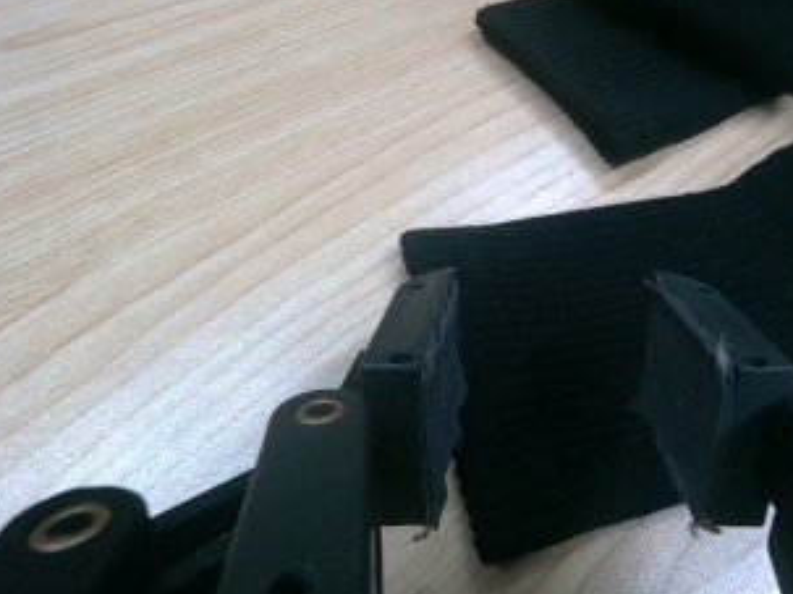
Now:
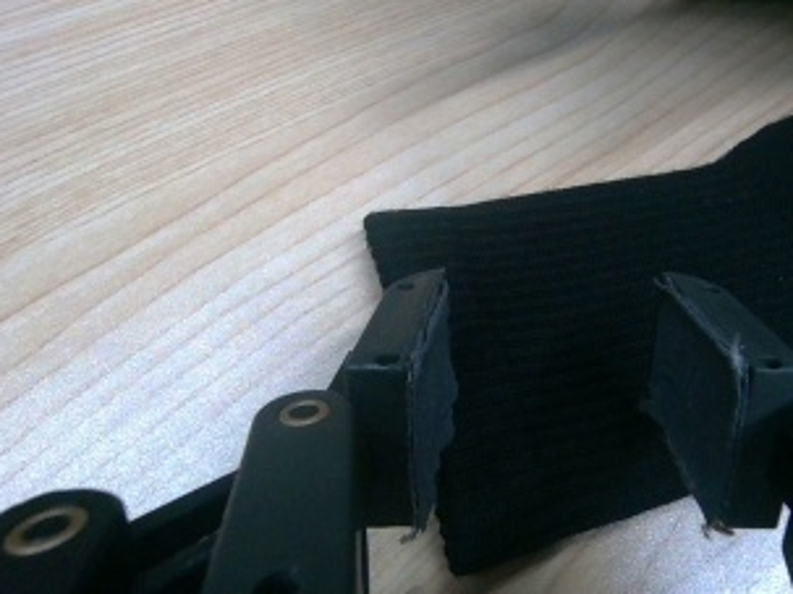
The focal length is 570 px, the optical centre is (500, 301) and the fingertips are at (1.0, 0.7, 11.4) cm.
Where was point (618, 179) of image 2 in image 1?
[637, 200]
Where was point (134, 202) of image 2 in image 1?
[190, 228]
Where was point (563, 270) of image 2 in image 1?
[589, 289]
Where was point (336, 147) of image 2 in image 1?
[374, 175]
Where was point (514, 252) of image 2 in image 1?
[542, 272]
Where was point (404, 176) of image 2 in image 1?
[438, 202]
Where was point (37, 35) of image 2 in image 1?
[99, 75]
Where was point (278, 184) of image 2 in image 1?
[322, 210]
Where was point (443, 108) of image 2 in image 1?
[472, 138]
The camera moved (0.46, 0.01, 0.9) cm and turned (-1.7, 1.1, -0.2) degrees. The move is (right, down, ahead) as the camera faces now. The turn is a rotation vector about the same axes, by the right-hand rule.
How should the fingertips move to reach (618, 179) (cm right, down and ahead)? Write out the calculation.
Match in image 1: (637, 200)
Lens distortion: small
With the camera's turn undone = (637, 200) rotated by (1.7, -1.1, 0.2) degrees = (627, 183)
Shift in x = 627 - 618 = 9 px, too small to triangulate
Depth by eye ≈ 14.8 cm
Right of the camera = (x - centre x) × depth / focal length = (618 - 500) × 14.8 / 570 = 3.1 cm
Down from the camera = (y - centre y) × depth / focal length = (179 - 301) × 14.8 / 570 = -3.2 cm
Offset = (right, down, depth) - fingertips = (3.1, -3.2, 14.8) - (1.0, 0.7, 11.4) = (2.1, -3.9, 3.4) cm
Between the fingers? no
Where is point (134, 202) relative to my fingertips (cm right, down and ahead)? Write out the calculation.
Match in image 1: (190, 228)
Lens distortion: small
With the camera's turn undone = (190, 228) rotated by (1.7, -1.1, 0.2) degrees = (175, 209)
Shift in x = 175 - 134 = 41 px
Pixels from centre = 175 - 500 = -325 px
Depth = (focal length × move right - pixels from centre × move ahead) / shift = (570 × 0.46 - (-325) × 0.9) / 41 = (262.2 - (-292.5)) / 41 = 554.7 / 41 = 13.5 cm
Right of the camera = (x - centre x) × depth / focal length = (134 - 500) × 13.5 / 570 = -8.7 cm
Down from the camera = (y - centre y) × depth / focal length = (202 - 301) × 13.5 / 570 = -2.3 cm
Offset = (right, down, depth) - fingertips = (-8.7, -2.3, 13.5) - (1.0, 0.7, 11.4) = (-9.7, -3.0, 2.1) cm
Between the fingers? no
